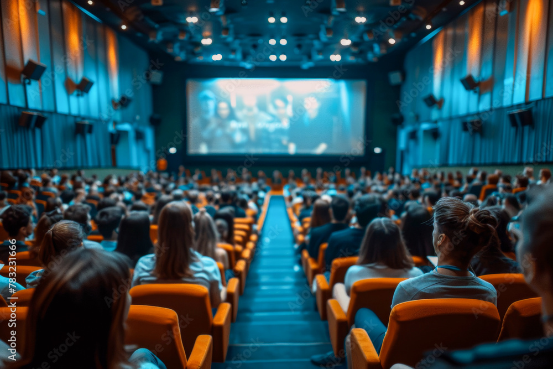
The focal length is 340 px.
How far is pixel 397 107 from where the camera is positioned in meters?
17.1

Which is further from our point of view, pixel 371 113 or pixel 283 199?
pixel 371 113

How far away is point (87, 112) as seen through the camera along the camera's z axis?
11094 millimetres

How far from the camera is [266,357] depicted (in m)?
2.38

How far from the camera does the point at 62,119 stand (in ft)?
33.2

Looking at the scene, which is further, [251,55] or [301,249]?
[251,55]

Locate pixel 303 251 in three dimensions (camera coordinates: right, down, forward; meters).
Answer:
(0.32, 0.80, 4.02)

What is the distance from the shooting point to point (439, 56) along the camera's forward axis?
41.0ft

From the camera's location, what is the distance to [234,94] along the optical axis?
52.6 ft

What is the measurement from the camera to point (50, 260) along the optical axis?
5.66ft

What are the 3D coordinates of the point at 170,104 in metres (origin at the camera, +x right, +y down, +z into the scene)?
(-5.35, -4.03, 16.97)

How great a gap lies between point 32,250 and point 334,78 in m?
15.9

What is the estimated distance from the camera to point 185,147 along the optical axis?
1684 centimetres

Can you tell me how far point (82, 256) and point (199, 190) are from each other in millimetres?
8448

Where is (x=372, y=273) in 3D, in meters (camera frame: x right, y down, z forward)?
(0.60, 0.55, 2.09)

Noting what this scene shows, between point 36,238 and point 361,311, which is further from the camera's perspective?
point 36,238

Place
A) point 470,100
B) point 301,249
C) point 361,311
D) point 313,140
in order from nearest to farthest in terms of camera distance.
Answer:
1. point 361,311
2. point 301,249
3. point 470,100
4. point 313,140

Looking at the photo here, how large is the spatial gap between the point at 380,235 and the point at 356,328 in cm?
60

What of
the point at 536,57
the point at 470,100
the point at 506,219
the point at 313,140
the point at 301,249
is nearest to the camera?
the point at 506,219

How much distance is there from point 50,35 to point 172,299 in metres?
10.6

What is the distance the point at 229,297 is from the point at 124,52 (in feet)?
43.9

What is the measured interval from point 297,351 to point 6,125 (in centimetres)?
911

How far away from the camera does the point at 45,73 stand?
30.3 feet
